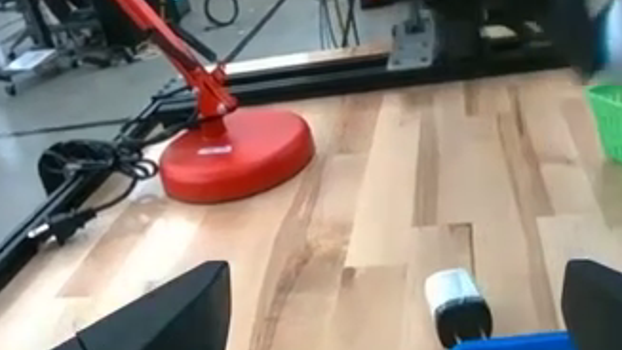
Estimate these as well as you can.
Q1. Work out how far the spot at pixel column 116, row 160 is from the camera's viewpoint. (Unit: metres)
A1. approx. 0.599 metres

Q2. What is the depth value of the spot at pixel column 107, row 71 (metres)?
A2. approx. 4.272 metres

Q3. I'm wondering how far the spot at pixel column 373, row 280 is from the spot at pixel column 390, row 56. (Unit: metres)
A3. approx. 0.385 metres

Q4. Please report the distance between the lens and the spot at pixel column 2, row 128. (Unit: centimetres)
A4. approx. 372.3 centimetres

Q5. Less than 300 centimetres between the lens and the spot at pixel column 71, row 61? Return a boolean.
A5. false

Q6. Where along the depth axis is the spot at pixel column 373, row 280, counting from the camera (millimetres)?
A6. approx. 400 millimetres

